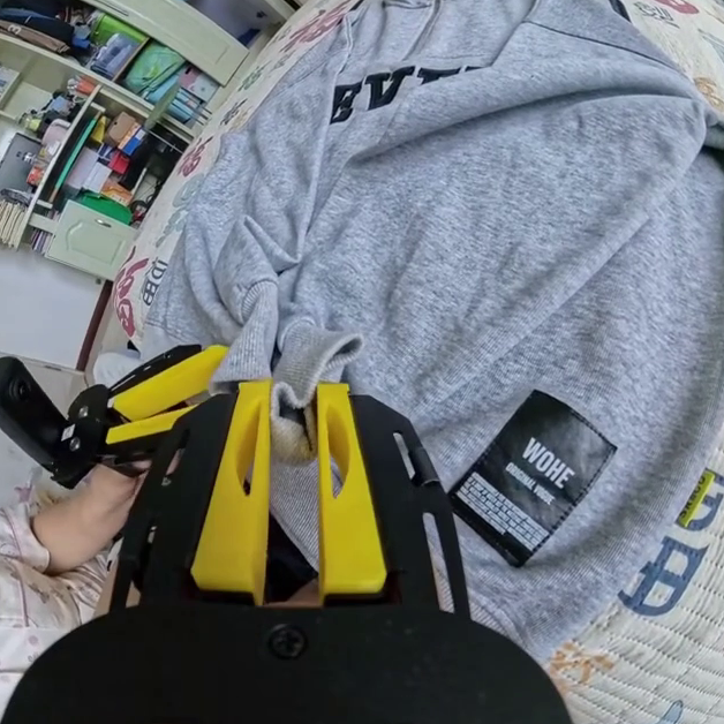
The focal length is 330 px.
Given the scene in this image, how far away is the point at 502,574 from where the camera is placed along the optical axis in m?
0.16

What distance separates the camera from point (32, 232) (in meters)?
1.65

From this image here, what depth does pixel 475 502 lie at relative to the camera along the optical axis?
0.17 metres

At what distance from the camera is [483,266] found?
0.23 metres

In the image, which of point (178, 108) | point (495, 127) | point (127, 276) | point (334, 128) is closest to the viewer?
point (495, 127)

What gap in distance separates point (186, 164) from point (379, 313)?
0.81 m

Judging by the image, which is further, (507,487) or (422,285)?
(422,285)

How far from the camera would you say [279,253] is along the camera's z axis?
0.31 meters

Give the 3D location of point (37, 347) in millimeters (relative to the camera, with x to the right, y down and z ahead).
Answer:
(-3120, -236, 2168)

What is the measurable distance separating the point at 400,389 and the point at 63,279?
3548mm

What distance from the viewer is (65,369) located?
2.49 meters

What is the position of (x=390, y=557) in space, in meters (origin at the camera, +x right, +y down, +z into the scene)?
(0.007, 0.041, 0.062)

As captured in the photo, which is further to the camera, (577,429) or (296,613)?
(577,429)

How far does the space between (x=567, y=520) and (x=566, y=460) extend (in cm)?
3.4

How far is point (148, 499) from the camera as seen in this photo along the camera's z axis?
0.06 m

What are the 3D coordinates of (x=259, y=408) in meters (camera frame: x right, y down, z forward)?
(-0.032, 0.015, 0.100)

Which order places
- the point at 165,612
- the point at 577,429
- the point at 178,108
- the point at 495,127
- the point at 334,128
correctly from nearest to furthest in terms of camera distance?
the point at 165,612, the point at 577,429, the point at 495,127, the point at 334,128, the point at 178,108

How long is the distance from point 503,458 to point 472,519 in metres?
0.04

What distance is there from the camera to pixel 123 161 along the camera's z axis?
200.4 cm

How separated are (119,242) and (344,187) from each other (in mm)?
2685

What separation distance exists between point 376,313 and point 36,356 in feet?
12.15

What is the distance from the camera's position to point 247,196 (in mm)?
409

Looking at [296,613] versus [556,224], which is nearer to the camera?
[296,613]
